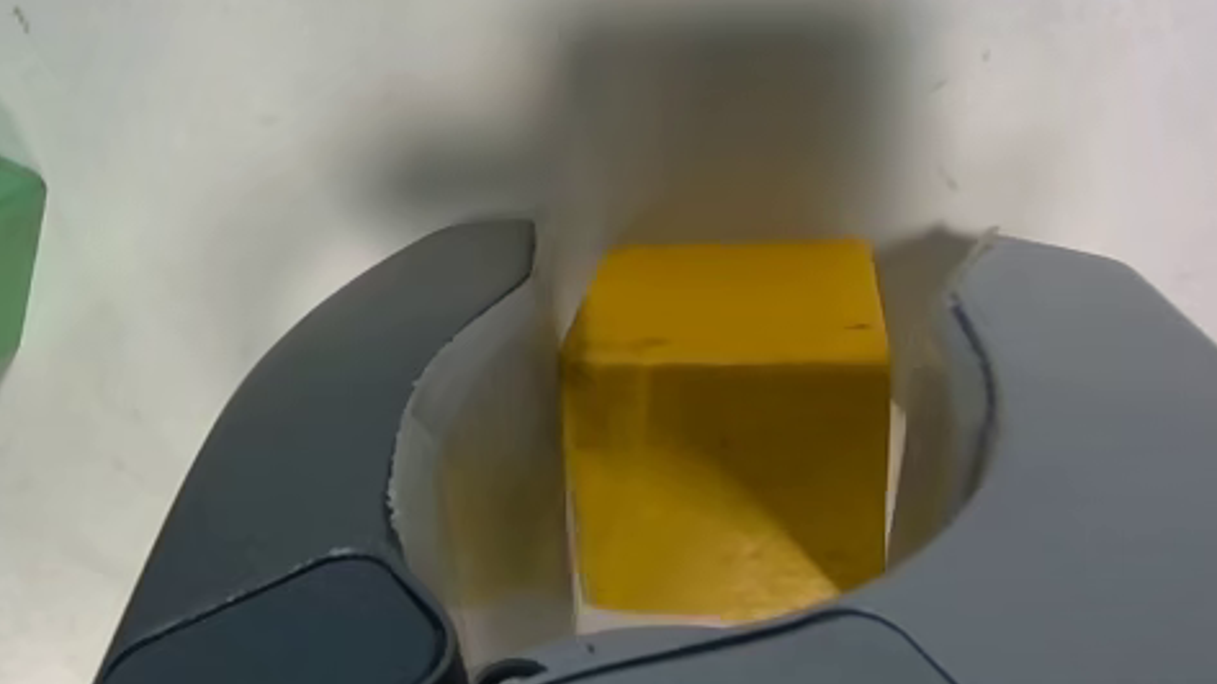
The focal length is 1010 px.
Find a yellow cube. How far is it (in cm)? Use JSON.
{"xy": [724, 366], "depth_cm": 11.4}
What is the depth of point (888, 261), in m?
0.151
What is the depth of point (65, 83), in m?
0.168
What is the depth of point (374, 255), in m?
0.171
